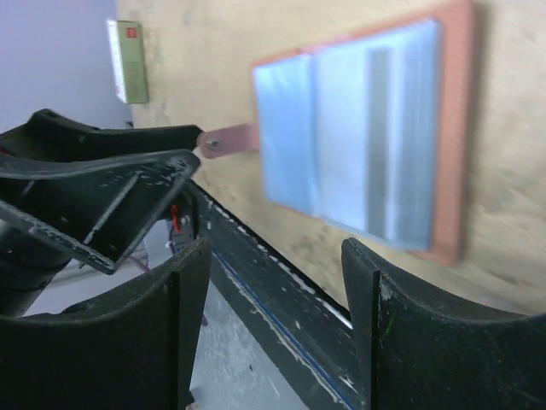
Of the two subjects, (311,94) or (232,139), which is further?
(232,139)

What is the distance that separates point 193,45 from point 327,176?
231 millimetres

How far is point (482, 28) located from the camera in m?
0.12

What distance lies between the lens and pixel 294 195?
0.759 ft

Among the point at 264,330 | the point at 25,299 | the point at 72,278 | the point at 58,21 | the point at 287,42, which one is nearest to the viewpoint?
the point at 287,42

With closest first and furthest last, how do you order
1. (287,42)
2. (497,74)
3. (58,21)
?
(497,74) < (287,42) < (58,21)

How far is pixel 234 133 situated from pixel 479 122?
0.17 meters

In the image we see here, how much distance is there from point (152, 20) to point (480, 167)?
441mm

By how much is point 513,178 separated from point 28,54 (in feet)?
2.34

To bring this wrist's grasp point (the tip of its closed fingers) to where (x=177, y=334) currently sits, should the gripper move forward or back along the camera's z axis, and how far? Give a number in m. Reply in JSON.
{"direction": "back", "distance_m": 0.050}

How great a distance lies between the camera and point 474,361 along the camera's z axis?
5.4cm

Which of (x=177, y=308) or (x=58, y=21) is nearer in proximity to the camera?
(x=177, y=308)

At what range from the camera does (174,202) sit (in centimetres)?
47.0

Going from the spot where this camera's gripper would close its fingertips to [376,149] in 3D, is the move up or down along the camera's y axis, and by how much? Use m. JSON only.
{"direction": "up", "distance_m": 0.044}

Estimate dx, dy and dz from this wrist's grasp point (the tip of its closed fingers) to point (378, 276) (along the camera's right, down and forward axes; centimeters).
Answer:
(3.1, 0.4, -5.1)

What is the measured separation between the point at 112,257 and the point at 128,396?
5.60 inches

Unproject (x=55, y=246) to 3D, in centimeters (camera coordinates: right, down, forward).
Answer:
(-12.4, 2.0, 18.4)

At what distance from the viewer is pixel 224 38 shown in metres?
0.28

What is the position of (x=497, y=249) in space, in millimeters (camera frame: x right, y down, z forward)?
(87, 16, 131)

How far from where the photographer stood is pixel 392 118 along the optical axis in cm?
14.8

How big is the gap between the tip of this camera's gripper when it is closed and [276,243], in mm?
130

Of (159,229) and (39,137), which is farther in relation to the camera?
(159,229)

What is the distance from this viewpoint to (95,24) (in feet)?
1.92

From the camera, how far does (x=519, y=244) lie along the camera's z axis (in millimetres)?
124

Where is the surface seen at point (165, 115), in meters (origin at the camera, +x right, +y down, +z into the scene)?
(-0.159, -0.131, 0.467)

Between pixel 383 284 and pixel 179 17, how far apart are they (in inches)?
14.30

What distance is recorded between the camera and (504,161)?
0.12 m
